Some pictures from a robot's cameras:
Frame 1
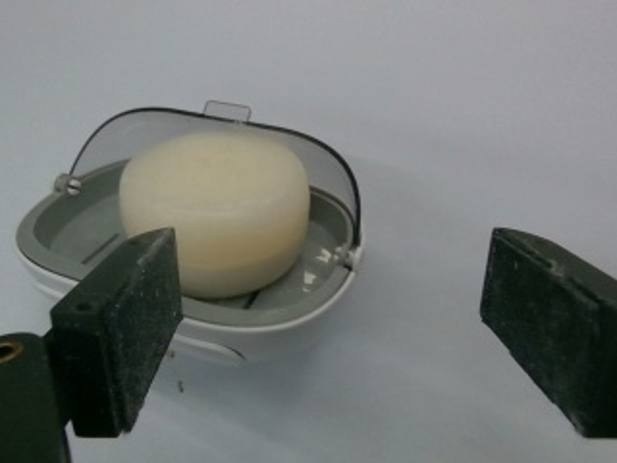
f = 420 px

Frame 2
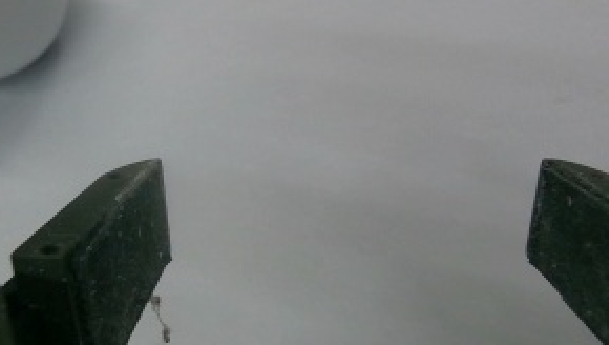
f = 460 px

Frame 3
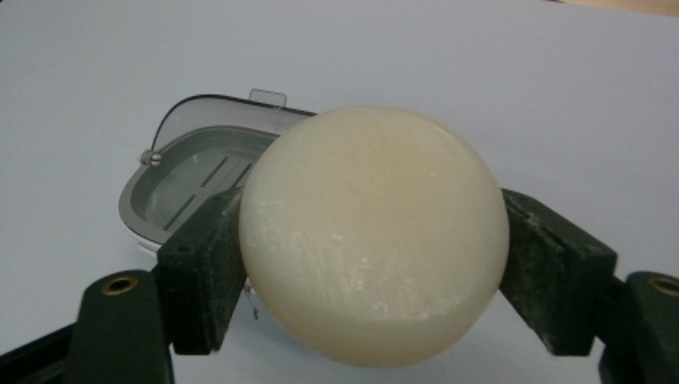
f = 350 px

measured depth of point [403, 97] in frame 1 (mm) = 232
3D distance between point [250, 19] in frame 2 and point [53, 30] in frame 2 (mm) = 81
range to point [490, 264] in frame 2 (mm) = 132
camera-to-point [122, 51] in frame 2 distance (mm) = 196
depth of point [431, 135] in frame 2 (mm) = 152
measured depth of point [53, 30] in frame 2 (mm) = 186
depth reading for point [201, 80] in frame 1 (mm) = 263
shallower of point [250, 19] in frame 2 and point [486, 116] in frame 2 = point [486, 116] in frame 2
